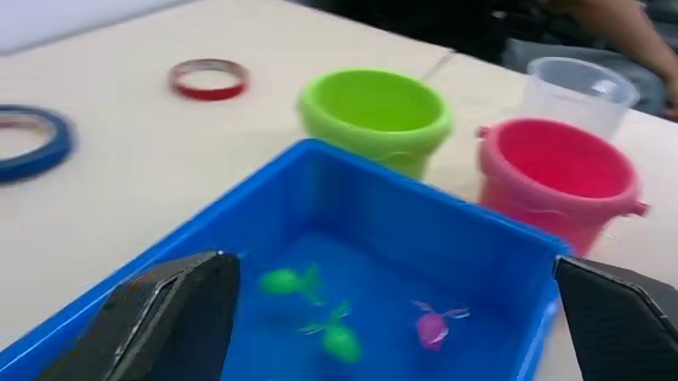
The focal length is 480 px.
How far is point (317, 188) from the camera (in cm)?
32.7
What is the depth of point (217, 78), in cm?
58.0
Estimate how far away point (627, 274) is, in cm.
8.1
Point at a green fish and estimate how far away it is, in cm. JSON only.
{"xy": [341, 342], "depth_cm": 27.4}
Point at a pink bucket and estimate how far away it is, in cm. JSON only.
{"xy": [562, 160], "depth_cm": 37.0}
